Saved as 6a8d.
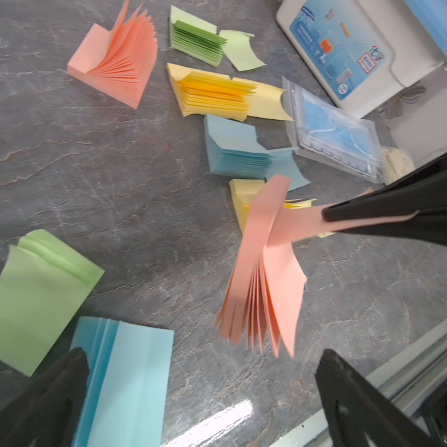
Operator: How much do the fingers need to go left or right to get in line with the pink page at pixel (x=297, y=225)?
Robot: Should be 50 mm right.
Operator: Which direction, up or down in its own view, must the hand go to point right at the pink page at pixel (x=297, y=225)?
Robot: Shift up.
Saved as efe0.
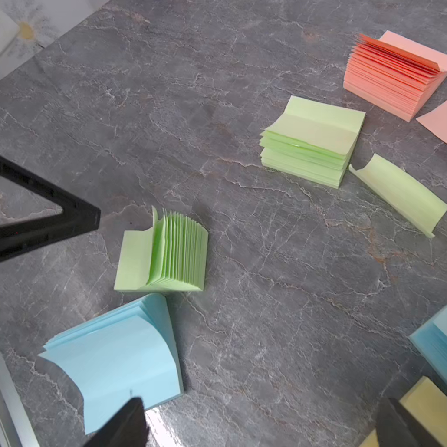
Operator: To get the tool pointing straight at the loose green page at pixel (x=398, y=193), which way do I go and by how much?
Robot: Adjust 122 mm right and 12 mm up.
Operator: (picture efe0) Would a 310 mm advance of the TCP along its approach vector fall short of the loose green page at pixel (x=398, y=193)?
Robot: nope
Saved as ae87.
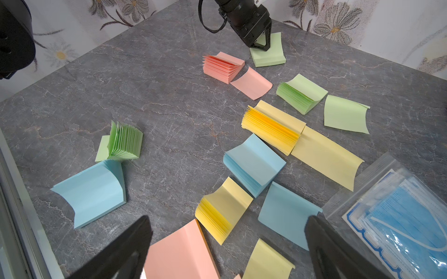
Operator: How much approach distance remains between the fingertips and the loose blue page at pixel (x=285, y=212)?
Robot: 106 mm in the pointing direction.
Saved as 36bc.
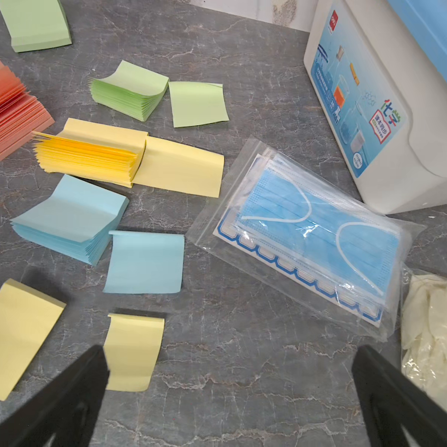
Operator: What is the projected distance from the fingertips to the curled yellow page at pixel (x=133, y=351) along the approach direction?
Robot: 100 mm in the pointing direction.
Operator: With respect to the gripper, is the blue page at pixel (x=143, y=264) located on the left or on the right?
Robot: Left, judging by the image.
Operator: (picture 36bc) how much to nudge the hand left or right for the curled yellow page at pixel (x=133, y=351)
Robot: I'd say 93 mm left.
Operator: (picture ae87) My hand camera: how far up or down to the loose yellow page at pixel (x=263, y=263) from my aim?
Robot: I'd say 156 mm down.
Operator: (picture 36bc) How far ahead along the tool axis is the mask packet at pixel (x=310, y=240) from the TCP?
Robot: 189 mm ahead.
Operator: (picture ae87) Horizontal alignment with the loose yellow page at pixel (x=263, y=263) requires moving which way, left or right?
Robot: Looks like right.
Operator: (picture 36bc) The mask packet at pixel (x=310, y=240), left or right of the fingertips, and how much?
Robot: My estimate is 92 mm right.
